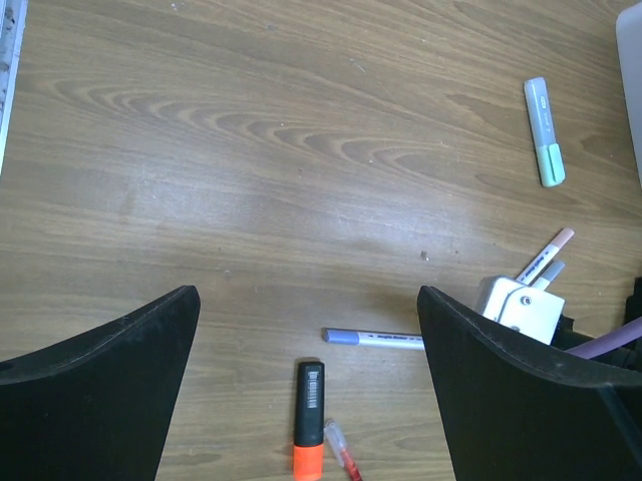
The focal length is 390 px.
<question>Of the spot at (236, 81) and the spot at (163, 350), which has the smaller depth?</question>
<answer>The spot at (163, 350).</answer>
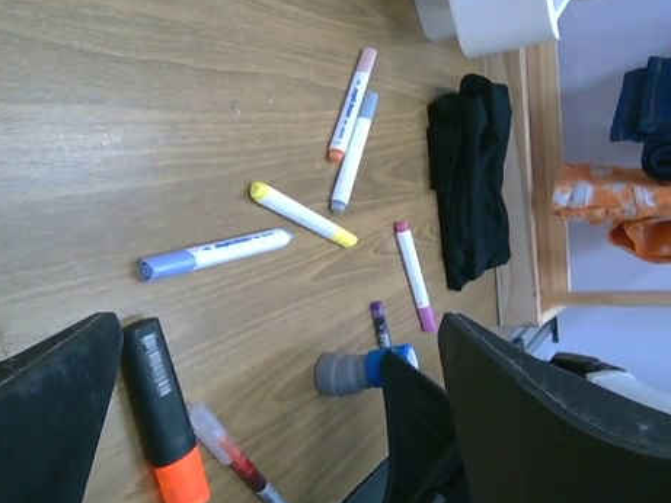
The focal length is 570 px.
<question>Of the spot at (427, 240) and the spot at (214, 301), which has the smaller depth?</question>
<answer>The spot at (214, 301).</answer>
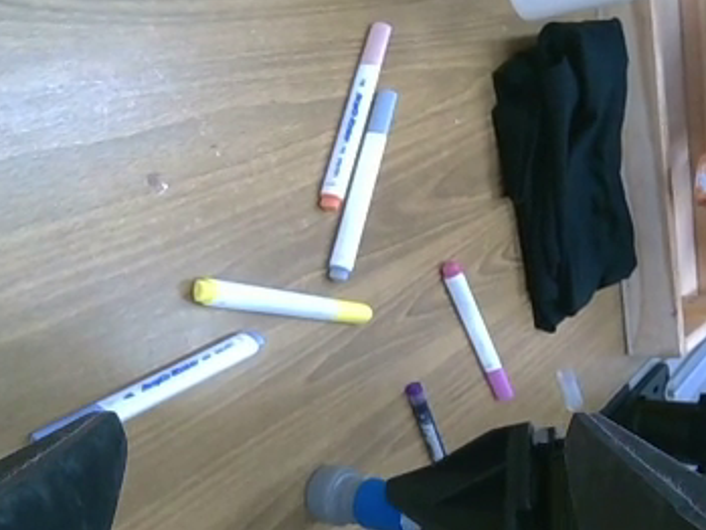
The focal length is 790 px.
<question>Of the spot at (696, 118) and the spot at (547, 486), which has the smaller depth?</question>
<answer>The spot at (547, 486).</answer>
